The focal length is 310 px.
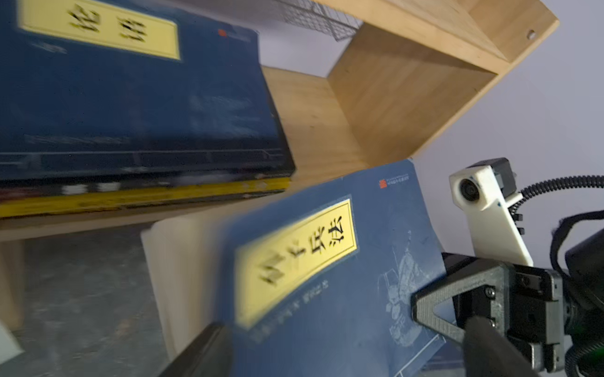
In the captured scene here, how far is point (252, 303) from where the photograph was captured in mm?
142

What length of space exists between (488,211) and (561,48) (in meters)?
0.616

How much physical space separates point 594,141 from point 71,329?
90.3 cm

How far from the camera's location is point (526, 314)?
0.713 ft

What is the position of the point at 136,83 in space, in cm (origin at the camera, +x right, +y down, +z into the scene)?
(-11.8, -7.2, 24.1)

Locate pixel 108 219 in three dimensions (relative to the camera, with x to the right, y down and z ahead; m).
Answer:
(-0.145, 0.021, 0.264)

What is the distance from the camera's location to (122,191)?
0.246m

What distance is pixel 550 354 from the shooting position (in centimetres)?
20.6

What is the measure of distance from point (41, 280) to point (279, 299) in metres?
0.384

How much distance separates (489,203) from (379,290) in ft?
0.386

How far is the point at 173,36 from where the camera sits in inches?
10.41

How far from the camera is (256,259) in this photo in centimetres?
14.5

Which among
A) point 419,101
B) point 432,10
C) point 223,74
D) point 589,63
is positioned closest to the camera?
point 432,10

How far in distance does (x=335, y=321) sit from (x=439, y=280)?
0.333 feet

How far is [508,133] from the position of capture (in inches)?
27.38

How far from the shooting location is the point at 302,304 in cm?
16.1

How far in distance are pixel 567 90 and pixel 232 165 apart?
72.9 centimetres

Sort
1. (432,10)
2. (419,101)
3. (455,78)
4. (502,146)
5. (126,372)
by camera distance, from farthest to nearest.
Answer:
(502,146), (126,372), (419,101), (455,78), (432,10)

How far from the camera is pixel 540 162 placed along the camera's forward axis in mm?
650

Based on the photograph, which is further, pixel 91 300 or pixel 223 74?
pixel 91 300

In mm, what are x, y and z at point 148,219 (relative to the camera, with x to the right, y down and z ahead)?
(-126, 23, 285)

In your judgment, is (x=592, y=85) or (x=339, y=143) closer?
(x=339, y=143)
